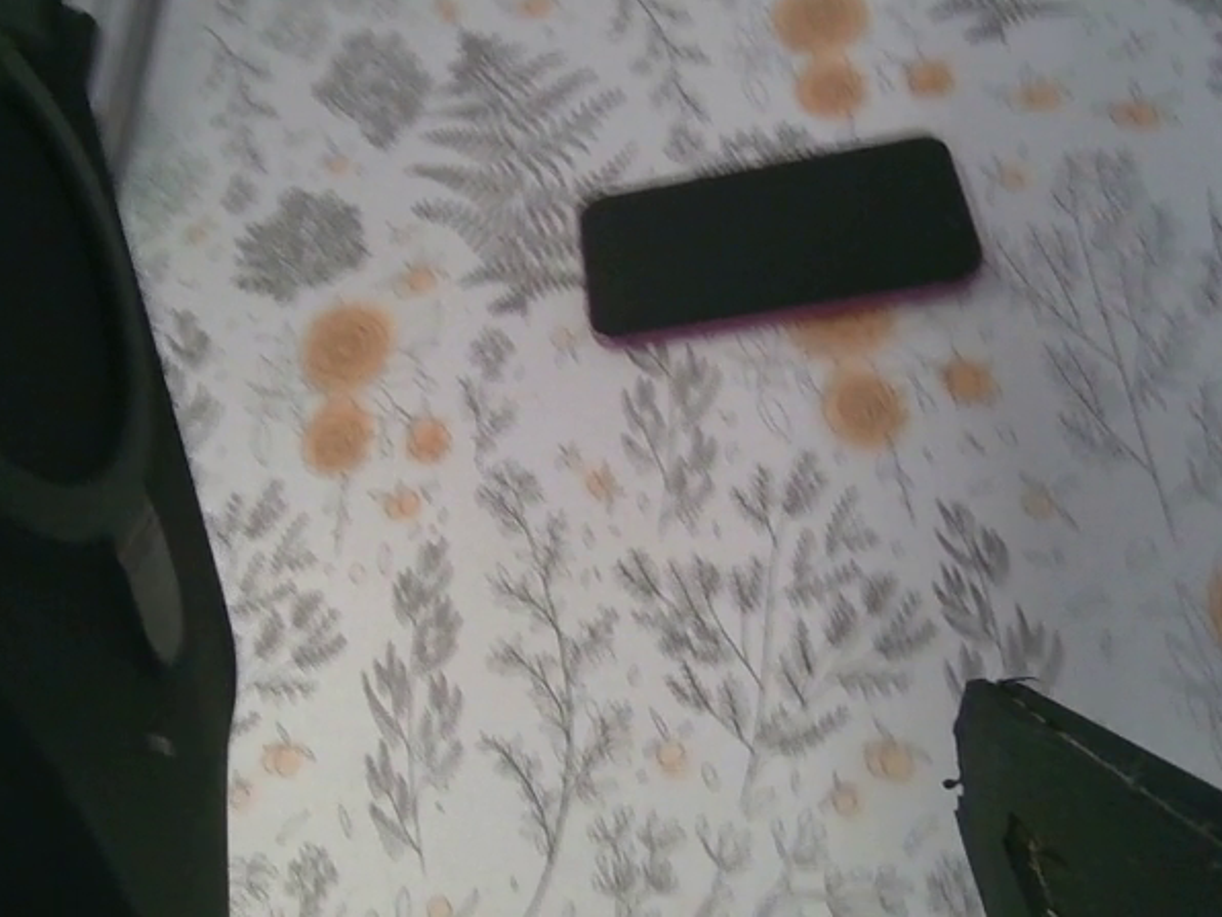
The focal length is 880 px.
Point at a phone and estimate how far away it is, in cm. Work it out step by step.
Position in the image: (839, 228)
Edge pixels: (586, 278), (969, 205)
Size in the image = sqrt((969 - 586)^2 + (278 - 205)^2) = 390 px
Physical size ≈ 14.6 cm
Distance = focal length * physical size / size in the image = 880 * 14.6 / 390 = 32.9 cm
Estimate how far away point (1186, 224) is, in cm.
32.1
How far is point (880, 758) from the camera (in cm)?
27.5
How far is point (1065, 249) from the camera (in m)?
0.33
